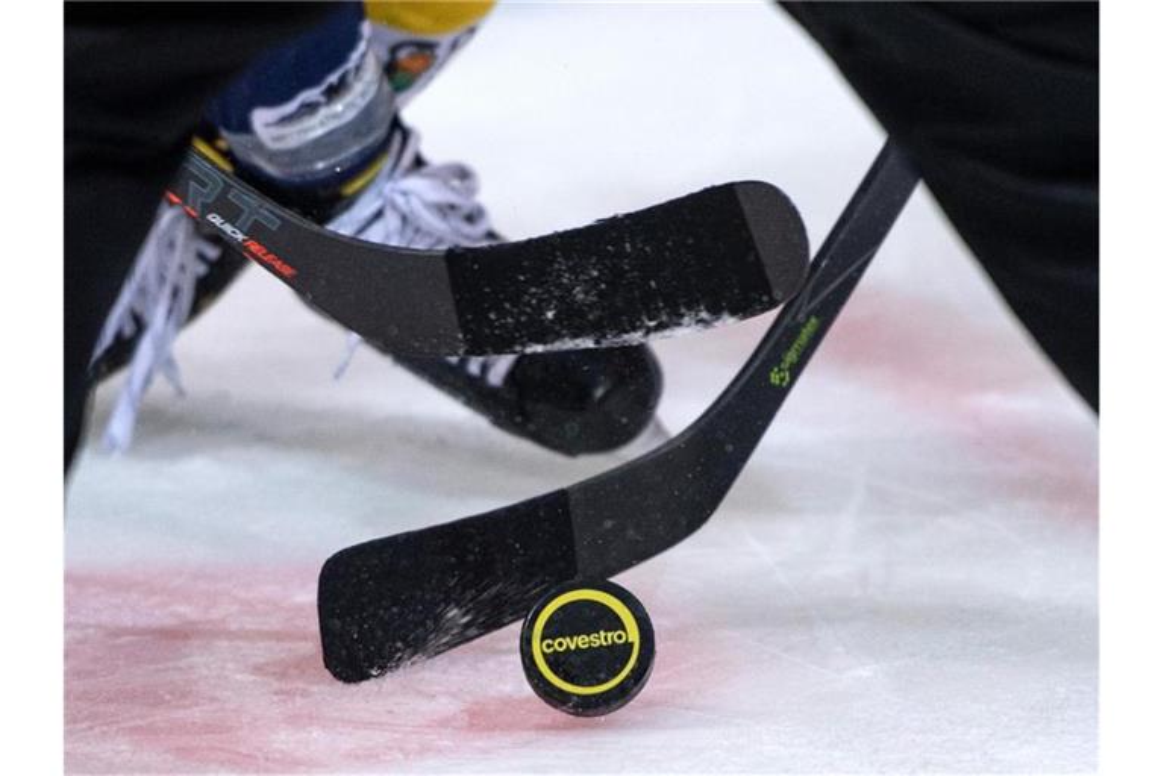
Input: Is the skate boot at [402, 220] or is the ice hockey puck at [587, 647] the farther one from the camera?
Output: the skate boot
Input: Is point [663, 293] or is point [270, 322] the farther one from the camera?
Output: point [270, 322]
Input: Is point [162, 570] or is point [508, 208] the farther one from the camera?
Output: point [508, 208]
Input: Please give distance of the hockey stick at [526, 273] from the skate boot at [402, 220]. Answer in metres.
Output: 0.47 m
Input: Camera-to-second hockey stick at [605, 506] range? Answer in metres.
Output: 1.62 m
